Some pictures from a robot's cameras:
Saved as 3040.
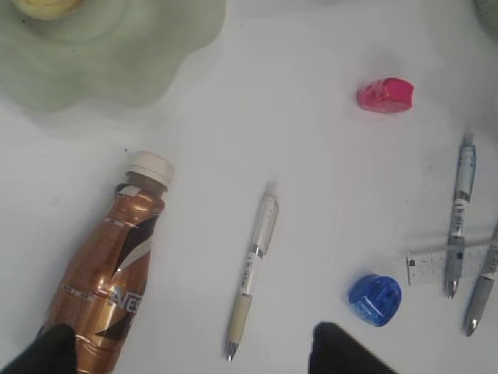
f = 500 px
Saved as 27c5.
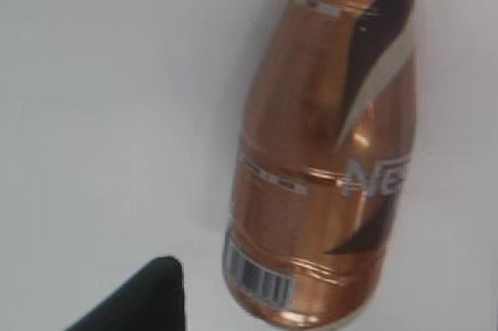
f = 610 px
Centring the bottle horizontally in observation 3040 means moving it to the right.
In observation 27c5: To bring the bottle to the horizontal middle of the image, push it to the left.
